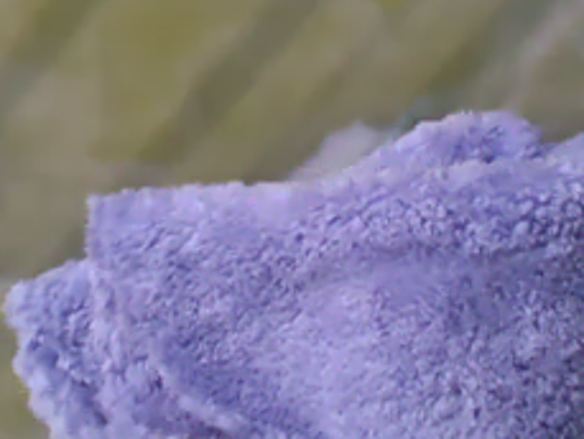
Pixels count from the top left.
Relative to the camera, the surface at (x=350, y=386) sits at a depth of 21.8 cm.
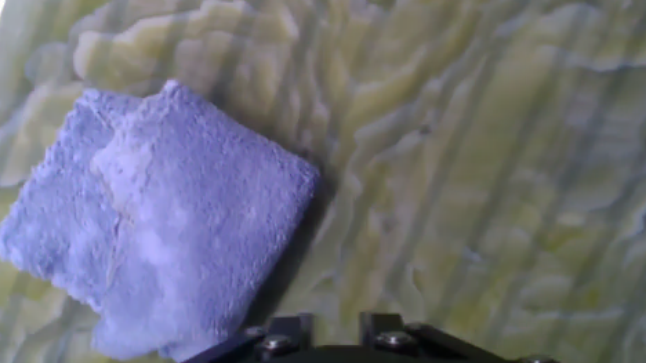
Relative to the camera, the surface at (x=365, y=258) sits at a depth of 43.3 cm.
